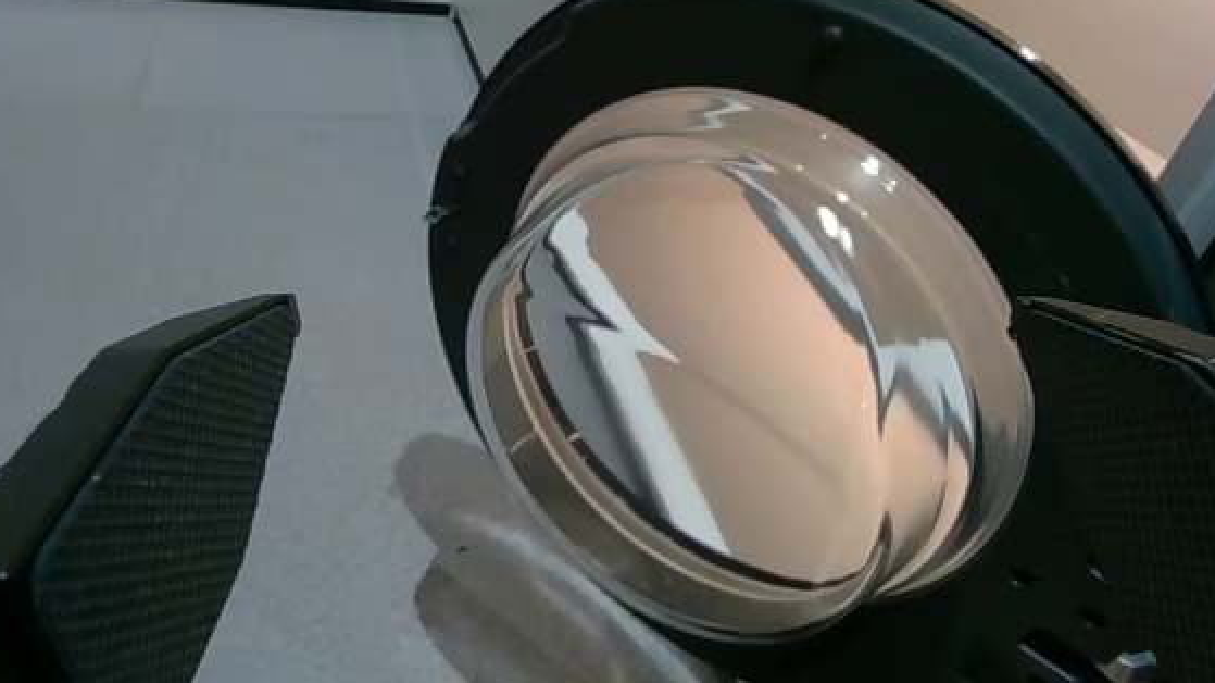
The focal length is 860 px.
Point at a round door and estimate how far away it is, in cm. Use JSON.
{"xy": [740, 386], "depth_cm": 39.8}
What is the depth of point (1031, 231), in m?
0.32
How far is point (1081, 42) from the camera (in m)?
0.97
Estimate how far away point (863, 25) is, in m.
0.33
